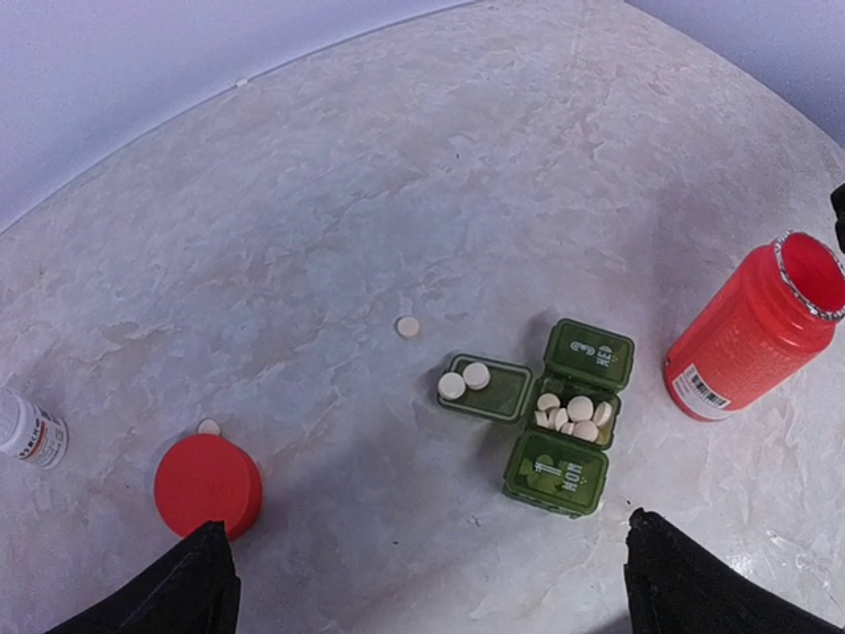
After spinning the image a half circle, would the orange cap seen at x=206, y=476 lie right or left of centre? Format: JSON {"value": "right"}
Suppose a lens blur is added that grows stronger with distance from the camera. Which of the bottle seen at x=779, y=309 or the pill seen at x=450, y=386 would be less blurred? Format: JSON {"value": "the bottle"}
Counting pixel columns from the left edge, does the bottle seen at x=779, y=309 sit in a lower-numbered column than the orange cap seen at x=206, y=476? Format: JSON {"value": "no"}
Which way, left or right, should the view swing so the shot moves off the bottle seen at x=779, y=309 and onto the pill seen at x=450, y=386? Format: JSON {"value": "left"}
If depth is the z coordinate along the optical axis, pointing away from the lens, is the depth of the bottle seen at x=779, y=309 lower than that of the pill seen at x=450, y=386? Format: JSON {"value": "yes"}
